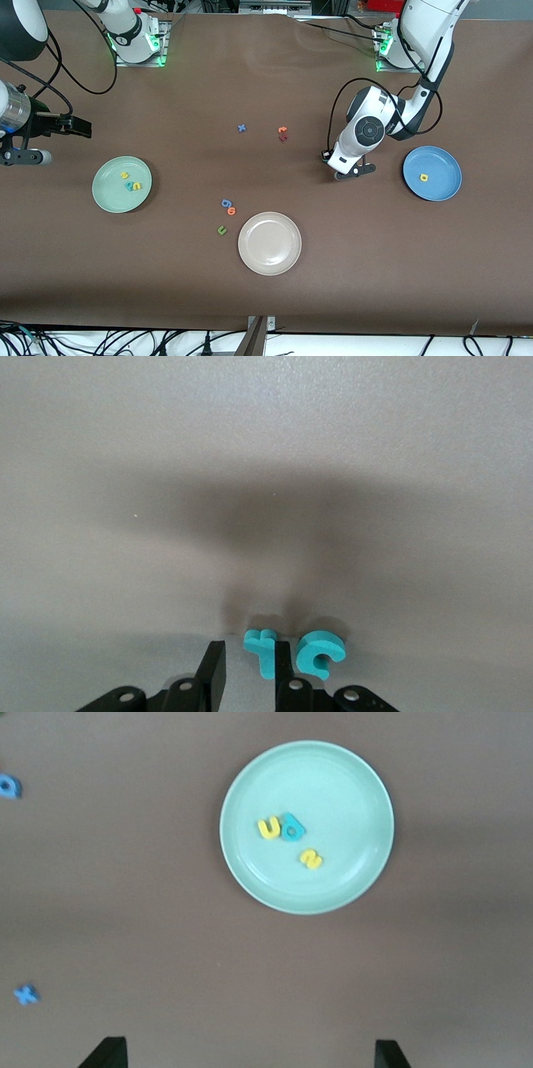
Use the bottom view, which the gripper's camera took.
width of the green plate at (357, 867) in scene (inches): 7.8
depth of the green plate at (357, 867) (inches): 20.0
